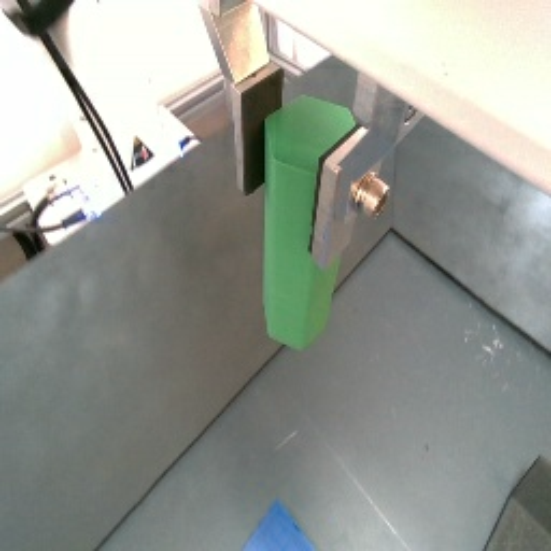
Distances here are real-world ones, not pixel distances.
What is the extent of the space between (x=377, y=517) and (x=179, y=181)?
1.076ft

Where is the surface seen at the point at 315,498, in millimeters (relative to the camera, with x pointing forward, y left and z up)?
(342, -47, -169)

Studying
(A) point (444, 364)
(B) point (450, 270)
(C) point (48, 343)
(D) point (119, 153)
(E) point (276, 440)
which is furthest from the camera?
(B) point (450, 270)

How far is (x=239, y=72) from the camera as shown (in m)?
0.131

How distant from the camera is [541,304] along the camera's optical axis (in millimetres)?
398

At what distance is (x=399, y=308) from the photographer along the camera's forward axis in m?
0.447

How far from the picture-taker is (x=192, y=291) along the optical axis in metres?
0.369

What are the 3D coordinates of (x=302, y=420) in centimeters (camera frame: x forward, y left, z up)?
(38.2, -3.8, -12.2)

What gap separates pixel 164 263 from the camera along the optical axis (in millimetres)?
356

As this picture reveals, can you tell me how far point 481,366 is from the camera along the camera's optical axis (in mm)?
399

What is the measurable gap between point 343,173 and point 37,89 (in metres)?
0.773

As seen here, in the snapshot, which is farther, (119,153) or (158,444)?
(119,153)

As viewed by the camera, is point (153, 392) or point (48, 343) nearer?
point (48, 343)

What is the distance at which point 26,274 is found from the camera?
0.299 metres

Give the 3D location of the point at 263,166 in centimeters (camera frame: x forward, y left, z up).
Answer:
(15.6, 0.2, 3.9)

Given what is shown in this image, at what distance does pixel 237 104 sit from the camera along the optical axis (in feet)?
0.439

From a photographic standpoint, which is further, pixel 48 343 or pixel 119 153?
pixel 119 153

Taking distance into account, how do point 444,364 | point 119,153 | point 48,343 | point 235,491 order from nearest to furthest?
point 48,343, point 235,491, point 444,364, point 119,153

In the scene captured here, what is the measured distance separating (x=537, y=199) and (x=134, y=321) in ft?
1.553

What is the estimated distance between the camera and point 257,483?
1.158ft

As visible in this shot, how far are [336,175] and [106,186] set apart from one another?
17.52 inches

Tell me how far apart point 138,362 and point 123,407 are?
3.6 centimetres

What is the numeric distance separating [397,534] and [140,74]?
48.3 centimetres
